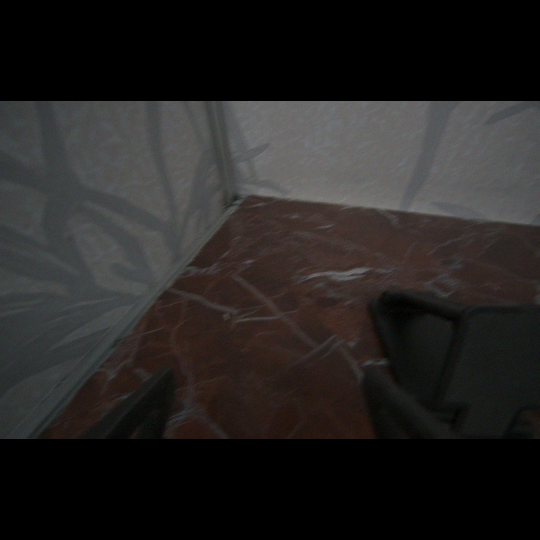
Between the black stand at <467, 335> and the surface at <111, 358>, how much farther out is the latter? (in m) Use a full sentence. Subtracting the depth of the black stand at <467, 335> from that of the surface at <111, 358> gives 0.089 metres.
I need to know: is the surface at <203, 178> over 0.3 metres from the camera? yep
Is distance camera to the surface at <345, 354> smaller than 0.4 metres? yep
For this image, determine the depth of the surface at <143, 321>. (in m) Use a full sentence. The surface at <143, 321> sits 0.223 metres from the camera.
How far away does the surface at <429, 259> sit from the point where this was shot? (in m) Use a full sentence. The estimated depth of the surface at <429, 259> from the camera is 0.266 metres.
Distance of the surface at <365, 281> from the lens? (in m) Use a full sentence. The distance from the camera to the surface at <365, 281> is 0.246 metres.
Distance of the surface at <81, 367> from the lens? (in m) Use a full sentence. From the lens, the surface at <81, 367> is about 0.240 metres away.
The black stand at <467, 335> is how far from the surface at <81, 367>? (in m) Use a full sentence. The direct distance between the surface at <81, 367> and the black stand at <467, 335> works out to 0.383 metres.
